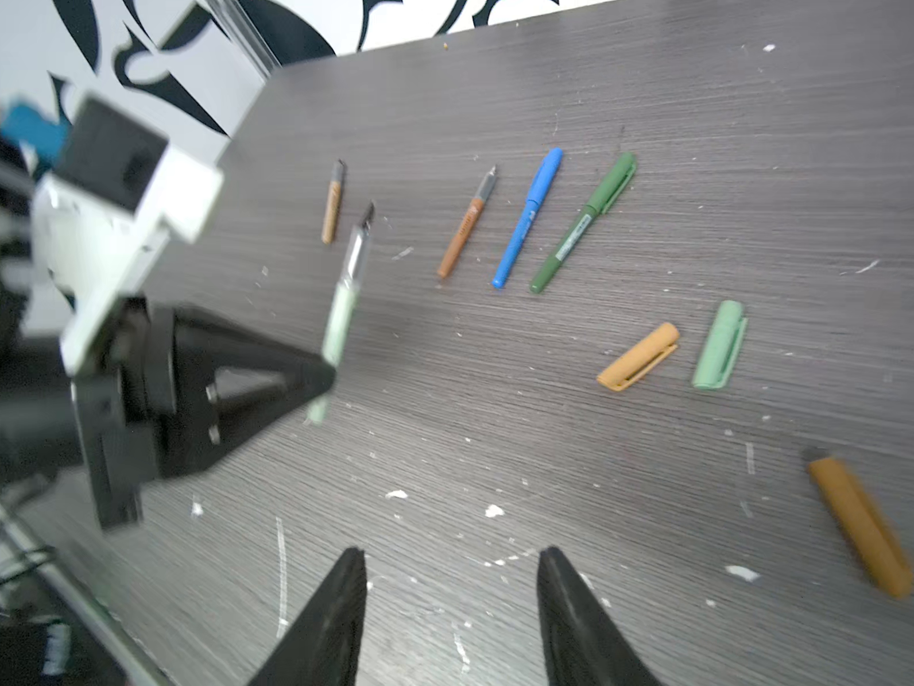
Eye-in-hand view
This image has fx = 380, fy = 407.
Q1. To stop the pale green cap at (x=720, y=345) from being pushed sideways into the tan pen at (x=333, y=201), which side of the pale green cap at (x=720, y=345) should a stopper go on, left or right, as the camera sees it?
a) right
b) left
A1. b

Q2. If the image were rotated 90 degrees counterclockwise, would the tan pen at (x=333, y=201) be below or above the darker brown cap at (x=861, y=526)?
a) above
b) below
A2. b

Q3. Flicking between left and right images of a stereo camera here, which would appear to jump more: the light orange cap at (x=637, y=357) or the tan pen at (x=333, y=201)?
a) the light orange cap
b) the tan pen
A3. a

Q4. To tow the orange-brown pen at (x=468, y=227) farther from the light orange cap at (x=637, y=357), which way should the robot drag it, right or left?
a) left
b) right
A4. a

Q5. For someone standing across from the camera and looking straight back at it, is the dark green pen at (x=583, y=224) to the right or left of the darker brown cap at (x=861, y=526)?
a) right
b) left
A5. a

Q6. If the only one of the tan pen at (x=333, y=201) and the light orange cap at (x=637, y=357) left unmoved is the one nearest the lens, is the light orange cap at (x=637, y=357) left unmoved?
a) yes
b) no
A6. a

